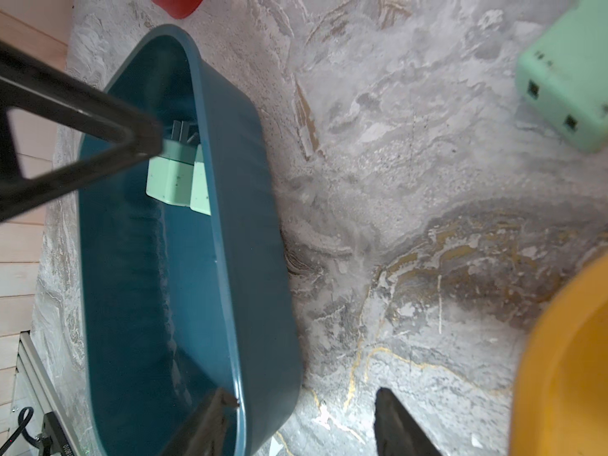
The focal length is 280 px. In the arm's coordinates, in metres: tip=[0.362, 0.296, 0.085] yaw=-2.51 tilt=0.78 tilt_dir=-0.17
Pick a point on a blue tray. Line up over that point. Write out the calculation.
Blue tray: at (190, 324)
Where the gripper would land: (378, 357)
Offset right in the image ≈ -0.167 m
Offset up in the image ≈ -0.001 m
Image right, in the arm's axes = (cos(yaw), sin(yaw)) = (cos(-2.51), sin(-2.51)) = (-0.807, -0.590)
Image up, in the arm's axes = (-sin(yaw), cos(yaw)) = (0.590, -0.807)
Move = offset right * image right + offset up * image up = -0.167 * (-0.807, -0.590) + (-0.001) * (0.590, -0.807) = (0.134, 0.099) m
Goal = tip + move = (0.362, 0.296) + (0.134, 0.099) = (0.496, 0.395) m
Length of the move = sqrt(0.134^2 + 0.099^2) = 0.167 m
Lined up to begin with (within 0.02 m)? 0.167 >= 0.02, so no
